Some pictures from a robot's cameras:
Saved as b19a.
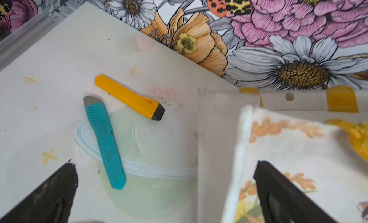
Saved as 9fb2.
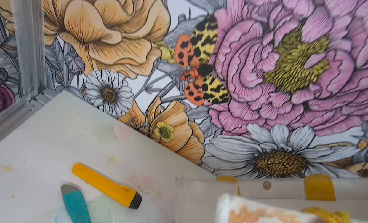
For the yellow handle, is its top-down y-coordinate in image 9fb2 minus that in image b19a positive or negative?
Positive

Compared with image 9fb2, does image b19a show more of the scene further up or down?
Down

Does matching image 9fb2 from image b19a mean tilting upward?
Yes

